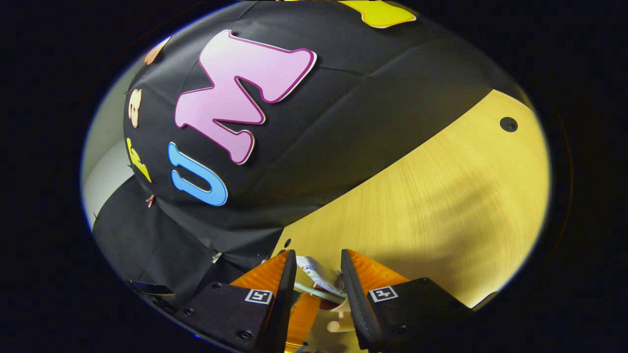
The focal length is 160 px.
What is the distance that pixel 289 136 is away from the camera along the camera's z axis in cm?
34.1

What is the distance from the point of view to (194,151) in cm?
39.2

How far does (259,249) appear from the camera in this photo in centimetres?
88.3

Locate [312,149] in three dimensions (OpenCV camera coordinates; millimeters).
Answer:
(-5, -83, 367)

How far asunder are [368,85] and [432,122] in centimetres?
17.5

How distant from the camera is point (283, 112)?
29.6 centimetres

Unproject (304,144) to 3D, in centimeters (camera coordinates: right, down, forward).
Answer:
(-2.5, -9.5, 35.7)

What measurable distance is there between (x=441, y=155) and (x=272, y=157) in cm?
40.6

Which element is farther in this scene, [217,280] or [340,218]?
[217,280]

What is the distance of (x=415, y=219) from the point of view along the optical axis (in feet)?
0.768

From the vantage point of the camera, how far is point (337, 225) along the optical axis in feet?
1.458

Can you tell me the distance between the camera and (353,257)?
0.118 meters

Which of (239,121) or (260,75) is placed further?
(239,121)

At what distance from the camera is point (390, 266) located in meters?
0.210

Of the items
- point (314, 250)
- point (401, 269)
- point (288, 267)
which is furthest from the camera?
point (314, 250)

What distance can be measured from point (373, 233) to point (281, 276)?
26.9 centimetres

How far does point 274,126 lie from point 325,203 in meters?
0.351

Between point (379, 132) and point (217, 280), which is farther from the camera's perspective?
point (217, 280)

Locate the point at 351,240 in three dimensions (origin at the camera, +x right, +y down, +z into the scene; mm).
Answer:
(88, 167, 353)

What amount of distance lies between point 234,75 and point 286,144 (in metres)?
0.229

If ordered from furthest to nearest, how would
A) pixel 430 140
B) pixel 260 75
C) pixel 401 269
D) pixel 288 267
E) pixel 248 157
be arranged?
pixel 248 157 > pixel 430 140 > pixel 260 75 > pixel 401 269 > pixel 288 267

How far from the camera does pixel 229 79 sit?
0.761 ft

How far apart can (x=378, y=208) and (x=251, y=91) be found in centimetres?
41.0
